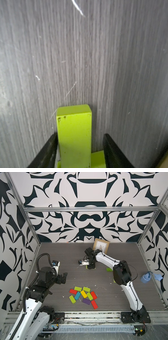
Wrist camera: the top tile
the lime block at 74,127 L-R distance from jaws ... left: 0.007 m
up/down move to align with the lime block at 74,127 (tool frame) ... up: 0.025 m
